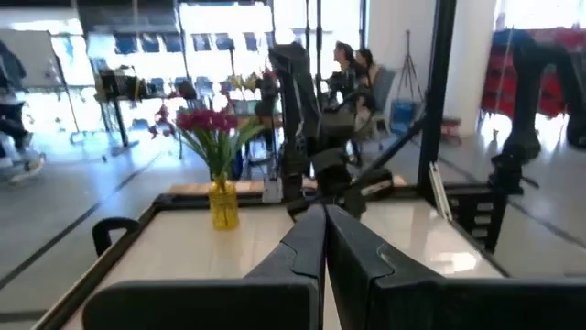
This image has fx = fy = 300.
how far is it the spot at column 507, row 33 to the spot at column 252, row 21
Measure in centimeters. 326.2
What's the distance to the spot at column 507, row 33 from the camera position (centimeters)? 363.9
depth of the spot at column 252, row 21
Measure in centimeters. 400.8
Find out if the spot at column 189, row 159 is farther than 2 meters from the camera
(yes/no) Yes
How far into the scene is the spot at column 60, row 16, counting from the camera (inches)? 153.3
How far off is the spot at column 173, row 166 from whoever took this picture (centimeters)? 369.5
